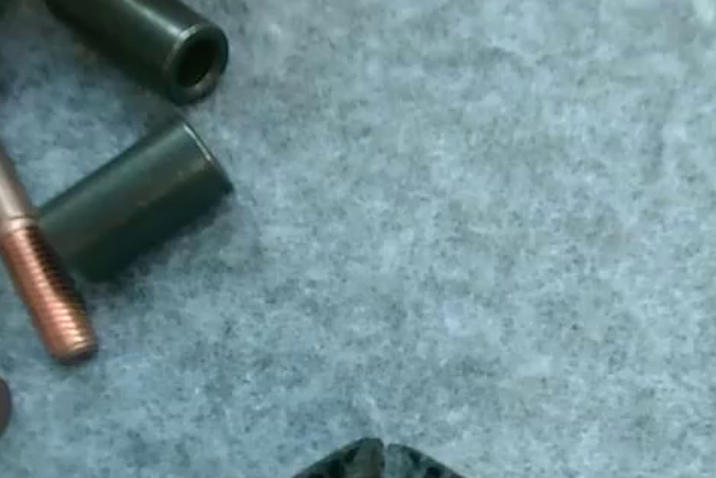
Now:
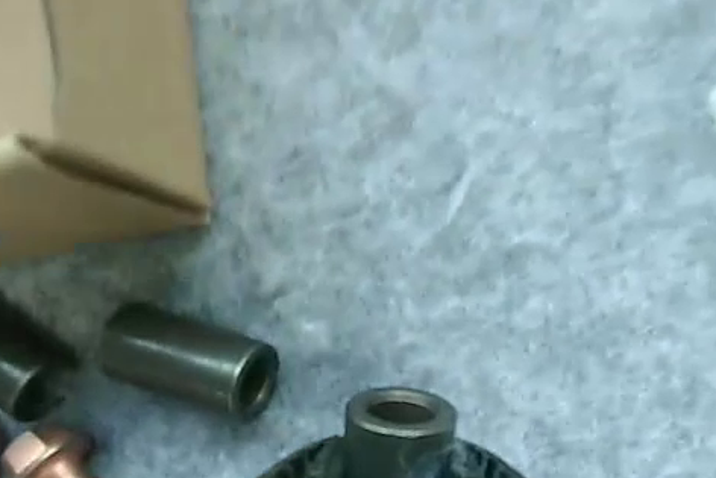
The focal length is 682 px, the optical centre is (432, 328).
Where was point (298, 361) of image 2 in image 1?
[244, 76]
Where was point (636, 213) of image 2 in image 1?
[604, 61]
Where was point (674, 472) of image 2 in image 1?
[558, 289]
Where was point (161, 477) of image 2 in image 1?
[52, 136]
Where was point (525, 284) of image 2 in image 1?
[488, 84]
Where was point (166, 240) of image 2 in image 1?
out of view
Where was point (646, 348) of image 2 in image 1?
[573, 176]
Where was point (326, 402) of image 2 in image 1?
[257, 123]
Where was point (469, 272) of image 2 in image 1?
[442, 56]
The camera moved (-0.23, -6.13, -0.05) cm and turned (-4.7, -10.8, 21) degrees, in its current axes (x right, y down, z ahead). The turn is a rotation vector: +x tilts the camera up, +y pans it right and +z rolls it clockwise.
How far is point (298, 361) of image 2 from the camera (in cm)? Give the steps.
In image 1: (244, 76)
Lens distortion: small
Corrected for the turn = (244, 76) rotated by (4.7, 10.8, -21) degrees = (285, 86)
Disparity in y = 86 − 361 = -275 px
Pixels from centre = 86 − 328 = -242 px
Depth = (focal length × move down − pixels from centre × move ahead) ÷ disparity = (682 × (-6.13) − (-242) × (-0.05)) ÷ (-275) = (-4180.66 − 12.1) ÷ (-275) = -4192.76 ÷ (-275) = 15.2 cm
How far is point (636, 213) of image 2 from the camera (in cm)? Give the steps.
In image 1: (604, 61)
Lens distortion: small
Corrected for the turn = (604, 61) rotated by (4.7, 10.8, -21) degrees = (624, -95)
Disparity in y = -95 − 213 = -308 px
Pixels from centre = -95 − 328 = -423 px
Depth = (focal length × move down − pixels from centre × move ahead) ÷ disparity = (682 × (-6.13) − (-423) × (-0.05)) ÷ (-308) = (-4180.66 − 21.15) ÷ (-308) = -4201.81 ÷ (-308) = 13.6 cm
